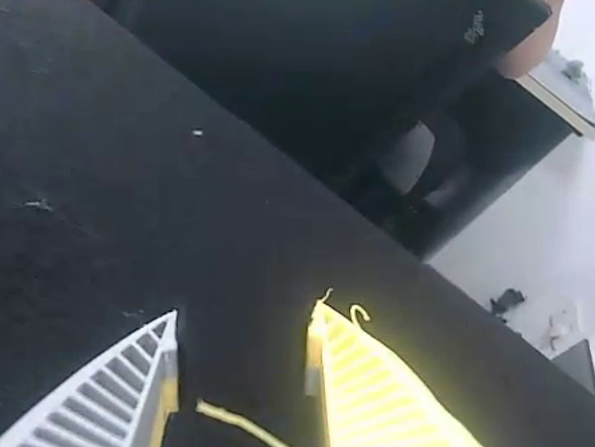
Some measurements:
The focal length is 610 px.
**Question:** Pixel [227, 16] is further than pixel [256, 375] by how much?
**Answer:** 40.1 cm

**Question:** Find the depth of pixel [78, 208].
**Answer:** 31.9 cm

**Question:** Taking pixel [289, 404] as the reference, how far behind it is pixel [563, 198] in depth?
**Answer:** 152.7 cm

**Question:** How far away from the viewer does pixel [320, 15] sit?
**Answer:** 68.1 cm

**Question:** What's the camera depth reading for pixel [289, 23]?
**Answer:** 70.0 cm

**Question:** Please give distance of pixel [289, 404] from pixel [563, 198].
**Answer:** 172.0 cm

